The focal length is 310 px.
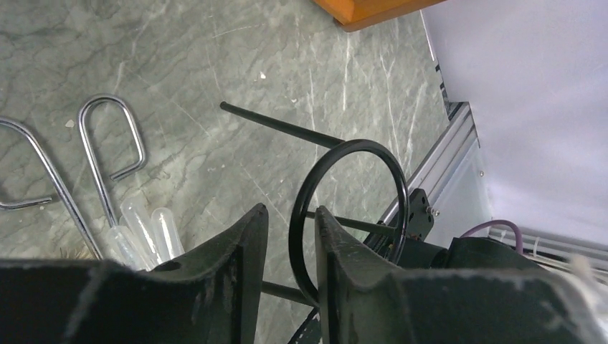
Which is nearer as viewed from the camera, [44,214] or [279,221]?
[44,214]

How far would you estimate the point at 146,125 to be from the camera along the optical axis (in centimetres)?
19.6

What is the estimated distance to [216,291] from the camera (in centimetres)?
6.1

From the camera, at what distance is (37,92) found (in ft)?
0.526

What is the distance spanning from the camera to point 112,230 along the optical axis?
18.8 centimetres

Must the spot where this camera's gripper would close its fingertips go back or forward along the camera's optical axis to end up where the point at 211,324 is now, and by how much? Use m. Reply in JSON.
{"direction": "back", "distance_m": 0.089}

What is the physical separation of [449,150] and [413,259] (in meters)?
0.208

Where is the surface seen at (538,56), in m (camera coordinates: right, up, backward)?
(0.301, 0.150, -0.391)

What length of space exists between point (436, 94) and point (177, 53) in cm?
35.2

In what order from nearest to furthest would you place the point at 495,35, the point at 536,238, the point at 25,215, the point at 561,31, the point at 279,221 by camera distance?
the point at 25,215 < the point at 279,221 < the point at 561,31 < the point at 495,35 < the point at 536,238

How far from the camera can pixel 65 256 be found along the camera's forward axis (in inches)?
6.85

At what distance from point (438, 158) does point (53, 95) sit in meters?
0.433

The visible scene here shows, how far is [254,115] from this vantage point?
228 mm

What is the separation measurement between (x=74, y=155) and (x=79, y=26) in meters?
0.071

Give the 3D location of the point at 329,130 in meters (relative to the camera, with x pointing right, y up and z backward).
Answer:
(0.025, 0.042, -0.300)

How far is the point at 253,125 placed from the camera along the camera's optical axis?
0.246 m

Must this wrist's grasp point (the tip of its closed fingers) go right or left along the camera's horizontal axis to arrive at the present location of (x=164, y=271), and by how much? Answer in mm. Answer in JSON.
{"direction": "left", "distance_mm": 26}

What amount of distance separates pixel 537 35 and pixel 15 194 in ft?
1.710

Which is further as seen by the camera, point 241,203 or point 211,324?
point 241,203

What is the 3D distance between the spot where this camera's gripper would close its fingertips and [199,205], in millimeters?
101

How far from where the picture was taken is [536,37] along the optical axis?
1.243 feet

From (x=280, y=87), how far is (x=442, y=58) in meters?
0.330

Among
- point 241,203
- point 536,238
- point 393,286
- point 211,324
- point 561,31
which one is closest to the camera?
point 393,286

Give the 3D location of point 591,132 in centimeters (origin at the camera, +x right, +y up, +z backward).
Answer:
(38.4, 5.6, -40.8)

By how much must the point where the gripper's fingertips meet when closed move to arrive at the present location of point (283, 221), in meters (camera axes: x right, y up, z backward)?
(-0.011, -0.024, -0.125)

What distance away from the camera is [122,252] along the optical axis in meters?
0.193

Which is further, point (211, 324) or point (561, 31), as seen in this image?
point (561, 31)
